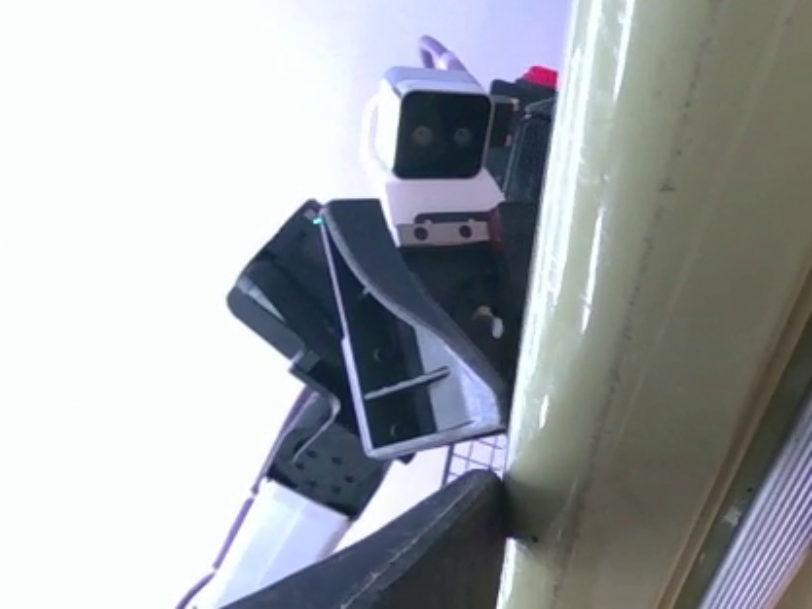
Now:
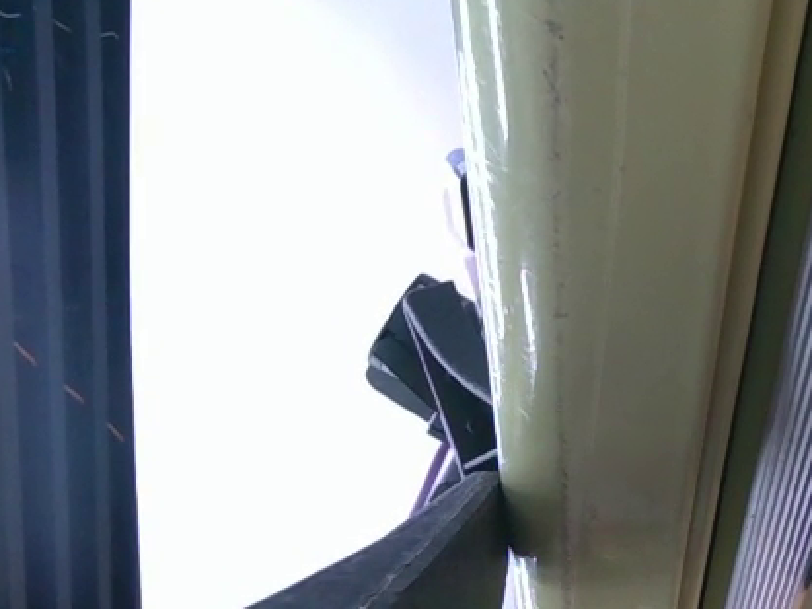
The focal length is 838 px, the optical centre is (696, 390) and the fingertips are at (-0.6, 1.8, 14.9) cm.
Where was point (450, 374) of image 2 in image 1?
[389, 311]
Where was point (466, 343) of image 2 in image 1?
[392, 271]
